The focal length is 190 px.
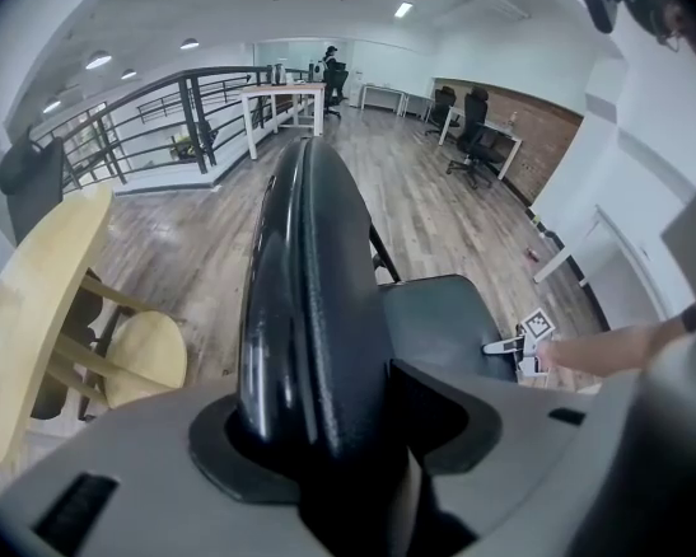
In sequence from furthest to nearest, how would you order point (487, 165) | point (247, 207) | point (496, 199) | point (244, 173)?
point (487, 165) > point (496, 199) > point (244, 173) > point (247, 207)

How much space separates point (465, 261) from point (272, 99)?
3.36 meters

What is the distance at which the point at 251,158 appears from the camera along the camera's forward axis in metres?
1.90

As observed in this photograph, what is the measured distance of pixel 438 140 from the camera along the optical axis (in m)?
3.37

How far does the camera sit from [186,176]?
1.43 m

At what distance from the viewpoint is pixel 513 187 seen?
2.28 m

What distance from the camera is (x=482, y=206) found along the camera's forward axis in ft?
5.90

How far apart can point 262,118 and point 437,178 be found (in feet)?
8.98

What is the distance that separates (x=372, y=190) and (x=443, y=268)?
974 mm

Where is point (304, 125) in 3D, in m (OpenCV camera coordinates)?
(-0.754, -2.700, 2.770)

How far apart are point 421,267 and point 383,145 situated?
2413 millimetres

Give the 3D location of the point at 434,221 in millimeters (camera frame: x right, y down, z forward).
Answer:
(714, -461, 1469)

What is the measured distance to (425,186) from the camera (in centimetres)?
185.7

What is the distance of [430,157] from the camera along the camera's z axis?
2.52 m

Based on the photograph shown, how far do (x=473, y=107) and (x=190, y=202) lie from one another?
3.25 metres

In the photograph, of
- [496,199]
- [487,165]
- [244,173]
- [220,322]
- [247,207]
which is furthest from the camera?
[487,165]

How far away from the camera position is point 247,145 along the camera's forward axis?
6.464 ft

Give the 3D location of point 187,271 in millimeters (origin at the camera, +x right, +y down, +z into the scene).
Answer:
(-963, -33, 955)

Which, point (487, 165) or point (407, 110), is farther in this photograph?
point (407, 110)

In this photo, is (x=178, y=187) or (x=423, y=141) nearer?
(x=178, y=187)

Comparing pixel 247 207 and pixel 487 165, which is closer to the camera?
pixel 247 207

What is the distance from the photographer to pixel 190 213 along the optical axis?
1257 millimetres

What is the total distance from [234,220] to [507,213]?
109.76 inches
